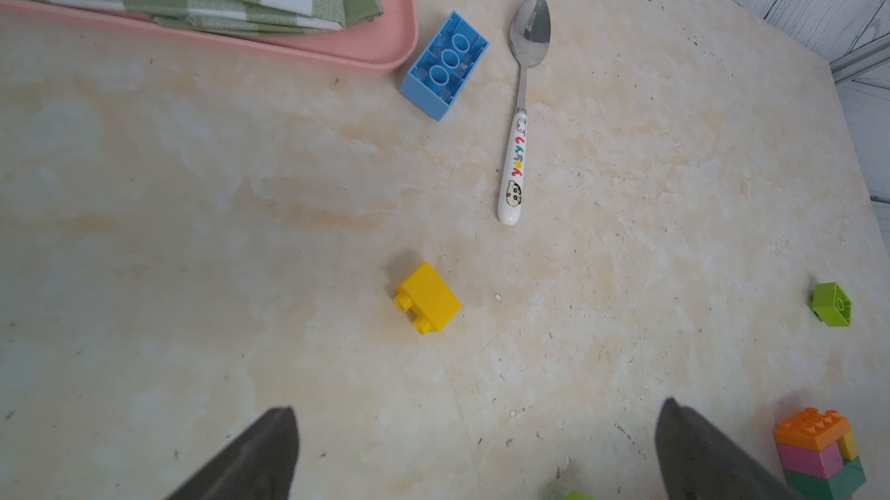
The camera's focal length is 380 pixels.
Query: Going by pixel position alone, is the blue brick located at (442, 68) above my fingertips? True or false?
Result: True.
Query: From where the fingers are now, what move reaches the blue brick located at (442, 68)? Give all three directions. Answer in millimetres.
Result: 16 mm to the left / 49 mm up / 190 mm forward.
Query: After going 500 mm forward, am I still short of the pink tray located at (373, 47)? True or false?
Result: False.
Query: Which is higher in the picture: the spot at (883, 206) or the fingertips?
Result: The spot at (883, 206).
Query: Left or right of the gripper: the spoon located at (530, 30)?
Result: Right.
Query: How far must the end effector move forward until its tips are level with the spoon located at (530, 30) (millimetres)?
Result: 267 mm.
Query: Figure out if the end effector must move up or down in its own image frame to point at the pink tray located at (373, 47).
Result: Up.
